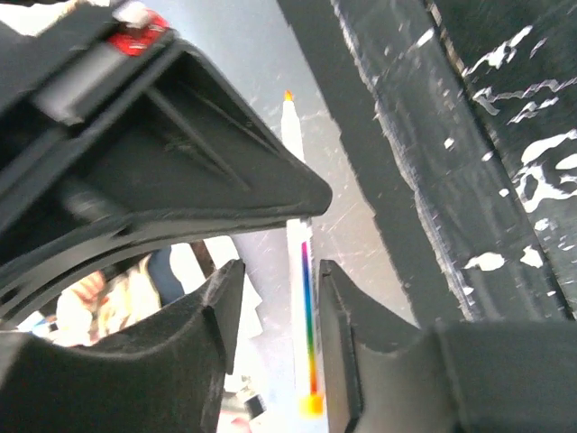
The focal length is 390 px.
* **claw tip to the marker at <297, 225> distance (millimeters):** 18
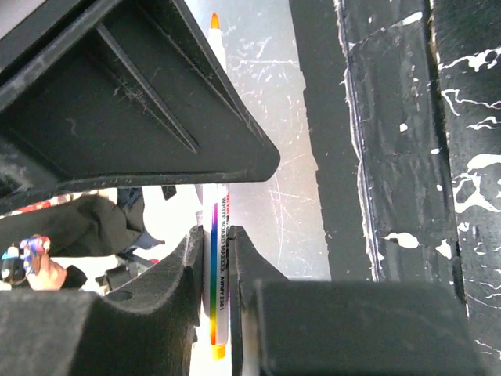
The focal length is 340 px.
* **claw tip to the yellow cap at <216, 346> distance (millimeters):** 47
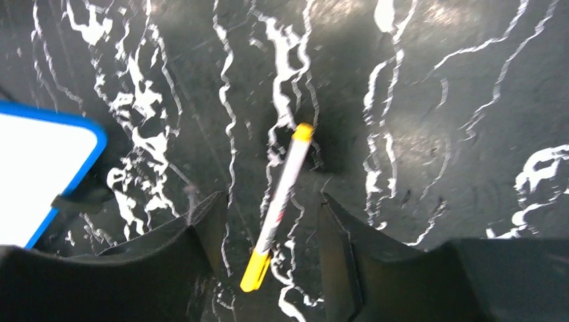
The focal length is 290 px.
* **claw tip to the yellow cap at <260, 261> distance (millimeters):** 83
